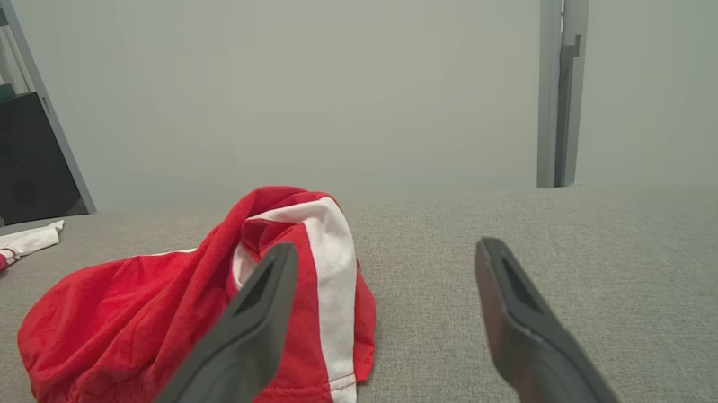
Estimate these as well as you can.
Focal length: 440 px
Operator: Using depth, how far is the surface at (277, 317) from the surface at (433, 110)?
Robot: Close to 73.5cm.
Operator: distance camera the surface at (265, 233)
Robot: Close to 26.7cm.
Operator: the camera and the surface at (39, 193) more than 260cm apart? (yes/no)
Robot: no
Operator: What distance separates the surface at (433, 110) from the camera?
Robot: The camera is 78.4cm from the surface at (433, 110).
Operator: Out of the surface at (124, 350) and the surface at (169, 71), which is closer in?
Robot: That would be the surface at (124, 350).
